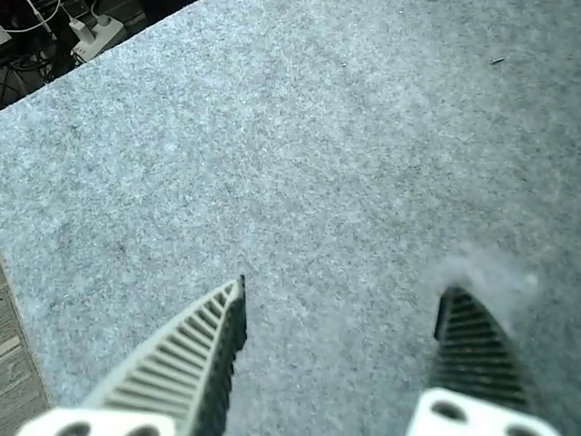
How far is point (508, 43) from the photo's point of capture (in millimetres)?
250

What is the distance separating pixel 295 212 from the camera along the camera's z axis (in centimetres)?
24.0

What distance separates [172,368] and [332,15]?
0.807ft

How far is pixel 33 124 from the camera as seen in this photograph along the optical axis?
272 mm

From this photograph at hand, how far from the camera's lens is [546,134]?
0.239 m

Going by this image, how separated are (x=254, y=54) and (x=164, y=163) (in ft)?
0.295

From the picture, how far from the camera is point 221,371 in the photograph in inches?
3.89

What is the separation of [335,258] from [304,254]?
1.8cm

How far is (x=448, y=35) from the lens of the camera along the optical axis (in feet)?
0.835

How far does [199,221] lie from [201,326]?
0.146m

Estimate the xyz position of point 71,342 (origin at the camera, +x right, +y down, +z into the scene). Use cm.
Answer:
(-12.0, 7.2, 23.6)

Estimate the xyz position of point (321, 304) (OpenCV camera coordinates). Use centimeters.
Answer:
(2.2, 4.9, 23.0)

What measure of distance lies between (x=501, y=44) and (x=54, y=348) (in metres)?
0.318

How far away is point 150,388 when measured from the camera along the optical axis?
0.275 ft

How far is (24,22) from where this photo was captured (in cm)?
113.7

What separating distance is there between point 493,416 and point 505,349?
0.080ft

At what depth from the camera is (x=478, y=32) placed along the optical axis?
0.831 ft

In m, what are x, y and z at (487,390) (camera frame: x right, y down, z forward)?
(0.040, 0.034, 0.080)
